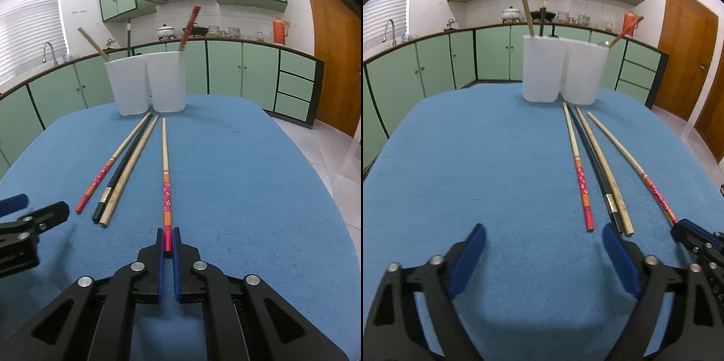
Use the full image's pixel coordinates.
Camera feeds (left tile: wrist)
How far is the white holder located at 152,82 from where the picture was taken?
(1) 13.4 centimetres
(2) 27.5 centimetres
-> (2)
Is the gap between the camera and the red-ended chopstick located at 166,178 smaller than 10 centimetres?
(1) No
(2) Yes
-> (1)
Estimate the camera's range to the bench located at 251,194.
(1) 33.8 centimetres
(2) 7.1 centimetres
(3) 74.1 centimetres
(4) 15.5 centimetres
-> (4)
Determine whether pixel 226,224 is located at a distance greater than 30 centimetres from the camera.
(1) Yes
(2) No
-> (2)
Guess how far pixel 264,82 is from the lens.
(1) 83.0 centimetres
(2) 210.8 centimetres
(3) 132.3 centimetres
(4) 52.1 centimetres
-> (3)
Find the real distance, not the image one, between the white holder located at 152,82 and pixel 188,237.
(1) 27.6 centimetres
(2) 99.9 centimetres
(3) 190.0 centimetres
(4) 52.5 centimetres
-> (1)
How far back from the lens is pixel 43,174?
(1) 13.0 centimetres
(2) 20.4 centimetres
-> (2)
